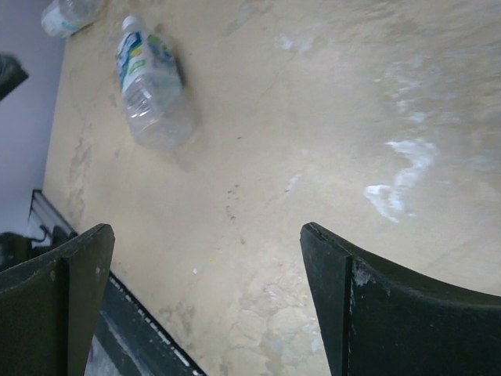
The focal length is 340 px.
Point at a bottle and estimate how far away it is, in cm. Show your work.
Position in the image: (149, 77)
Endpoints: (121, 90), (178, 75)
Size in pixels = sqrt((178 - 121)**2 + (90 - 75)**2) = 59 px
Physical size ~ 7.0 cm
Depth = focal length * physical size / size in pixels = 340 * 7.0 / 59 = 40.3 cm
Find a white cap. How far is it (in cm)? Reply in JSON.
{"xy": [133, 19], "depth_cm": 44.3}
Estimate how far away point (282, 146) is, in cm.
31.3
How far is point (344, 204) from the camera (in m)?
0.268
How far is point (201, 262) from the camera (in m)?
0.387
